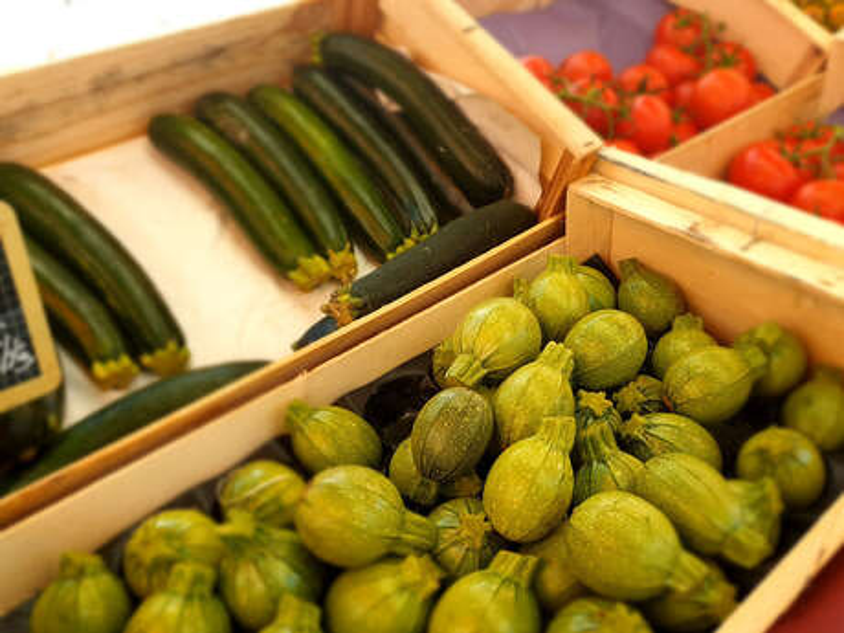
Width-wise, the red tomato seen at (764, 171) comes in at 6 centimeters.
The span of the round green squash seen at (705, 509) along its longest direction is 8 centimeters.
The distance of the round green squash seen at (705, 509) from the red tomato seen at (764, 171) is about 49 centimeters.
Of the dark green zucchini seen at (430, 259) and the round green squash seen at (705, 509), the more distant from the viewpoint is the dark green zucchini.
